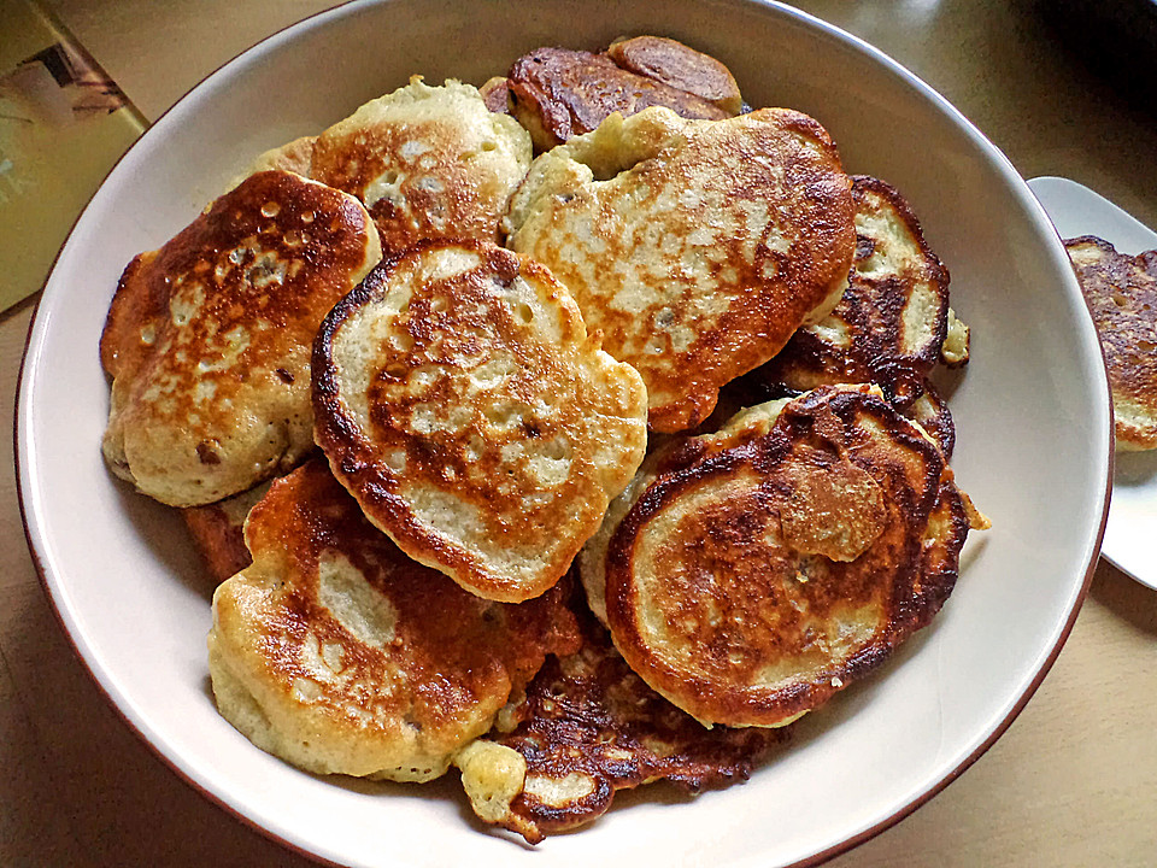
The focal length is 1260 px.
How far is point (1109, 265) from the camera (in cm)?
40.4
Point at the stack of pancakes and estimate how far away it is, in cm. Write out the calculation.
Pixel: (546, 428)
Endpoints: (106, 458), (944, 404)
Apparent size = sqrt((944 - 106)^2 + (458 - 404)^2) = 840 px
True size: about 21.0 cm
Distance from the camera = focal length * true size / apparent size = 1260 * 21.0 / 840 = 31.5 cm
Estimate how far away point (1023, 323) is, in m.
0.344
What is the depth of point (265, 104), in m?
0.363
